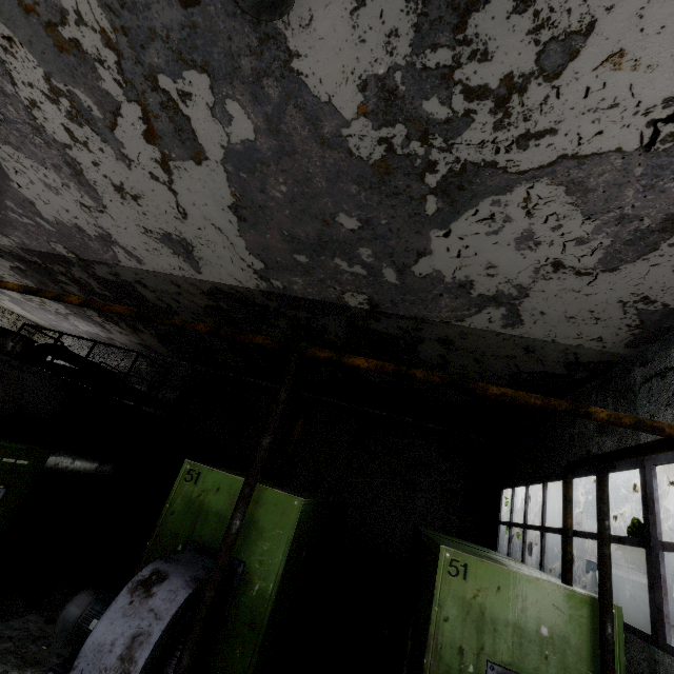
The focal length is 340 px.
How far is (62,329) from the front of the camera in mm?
19438

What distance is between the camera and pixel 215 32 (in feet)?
11.1

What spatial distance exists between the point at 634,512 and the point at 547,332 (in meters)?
17.4

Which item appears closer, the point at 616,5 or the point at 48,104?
the point at 616,5

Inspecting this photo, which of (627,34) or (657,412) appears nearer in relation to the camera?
(627,34)

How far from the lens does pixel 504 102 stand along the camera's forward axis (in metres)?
3.20

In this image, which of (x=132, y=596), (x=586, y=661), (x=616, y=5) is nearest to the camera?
(x=616, y=5)

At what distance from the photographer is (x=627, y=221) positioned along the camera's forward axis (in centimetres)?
391

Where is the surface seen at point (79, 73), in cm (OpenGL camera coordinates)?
(-323, 331, -422)

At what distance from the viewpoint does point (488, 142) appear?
3.57 m

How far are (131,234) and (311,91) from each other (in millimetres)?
5759

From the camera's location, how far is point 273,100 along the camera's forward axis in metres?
3.83

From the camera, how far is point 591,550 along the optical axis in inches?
2589

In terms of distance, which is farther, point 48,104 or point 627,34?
point 48,104

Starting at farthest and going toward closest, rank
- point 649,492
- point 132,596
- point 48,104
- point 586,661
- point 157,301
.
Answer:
point 157,301
point 649,492
point 48,104
point 586,661
point 132,596

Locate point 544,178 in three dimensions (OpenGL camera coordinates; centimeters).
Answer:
(230, 176, -373)

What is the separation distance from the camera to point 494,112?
130 inches

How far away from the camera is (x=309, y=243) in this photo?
5.95 m

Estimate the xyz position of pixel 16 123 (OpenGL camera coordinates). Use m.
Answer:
(-5.10, 3.39, -5.36)

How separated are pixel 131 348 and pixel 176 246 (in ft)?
46.0

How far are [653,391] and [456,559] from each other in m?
4.27

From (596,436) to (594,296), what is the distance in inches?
134

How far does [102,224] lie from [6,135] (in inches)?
79.7
